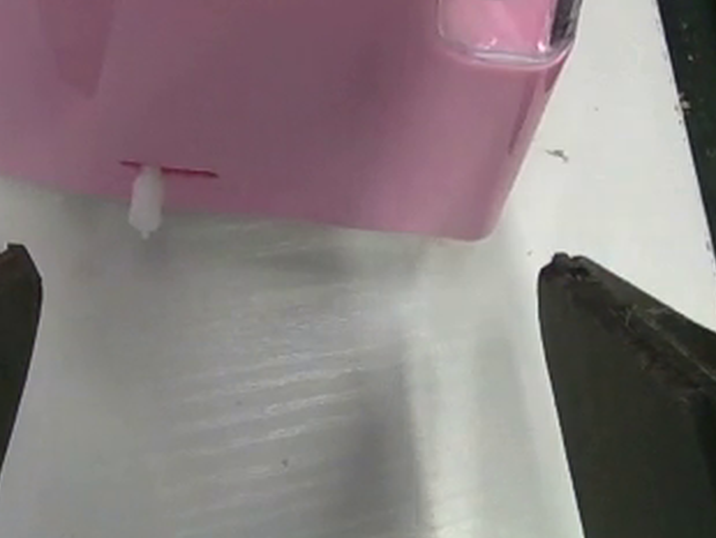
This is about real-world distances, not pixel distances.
Q: From the spot at pixel (114, 495), how far is the spot at pixel (654, 349)?
A: 0.10 m.
Q: Less than 0.08 m between the lens and the spot at pixel (308, 520)? (Y/N)
A: N.
Q: Check: the spot at pixel (100, 269) nearer than 0.09 m to camera? (Y/N)
A: N.
Q: Along the viewing direction, how far away is the spot at pixel (148, 243)?
A: 0.17 m.
Q: Camera-wise, the spot at pixel (423, 467) or the spot at pixel (654, 349), which is closer?
A: The spot at pixel (654, 349).
Q: Which is farther away in this picture, the spot at pixel (576, 453) or the spot at pixel (114, 495)?
A: The spot at pixel (114, 495).
Q: distance from the spot at pixel (576, 453) to the spot at pixel (308, 520)?
A: 0.06 m.
